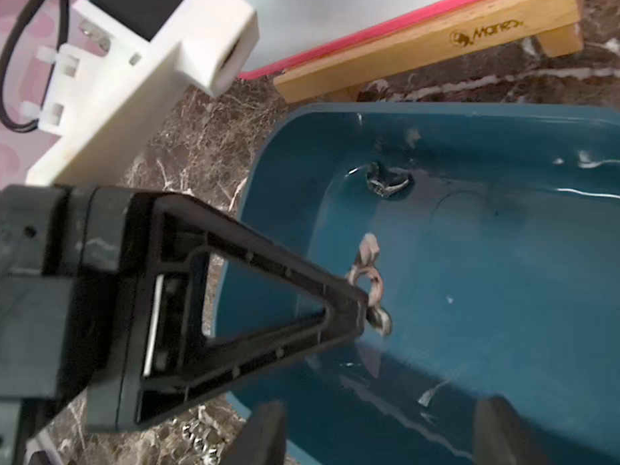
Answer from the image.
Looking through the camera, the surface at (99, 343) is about 6 in away.
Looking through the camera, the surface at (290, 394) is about 11 in away.
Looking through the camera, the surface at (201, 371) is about 6 in away.
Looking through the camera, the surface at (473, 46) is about 8 in away.
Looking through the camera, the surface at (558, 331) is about 8 in away.
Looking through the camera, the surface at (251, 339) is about 7 in away.
